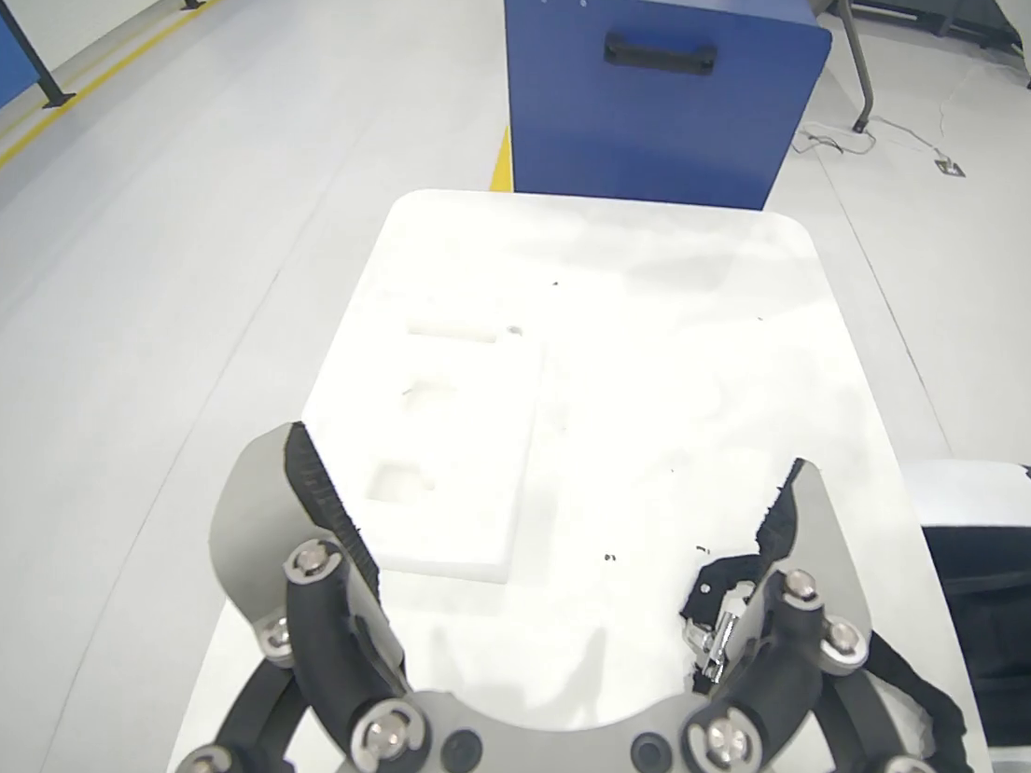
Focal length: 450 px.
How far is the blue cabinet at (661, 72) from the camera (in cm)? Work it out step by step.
True span ≈ 40.5 cm
Edges: (508, 71), (819, 75)
Span in the image = √((819 − 508)² + (75 − 71)²) = 311 px
Depth = focal length × true span ÷ span in the image = 450 × 40.5 ÷ 311 = 58.6 cm
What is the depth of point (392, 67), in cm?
221.7
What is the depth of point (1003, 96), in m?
2.50
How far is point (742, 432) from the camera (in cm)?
44.9
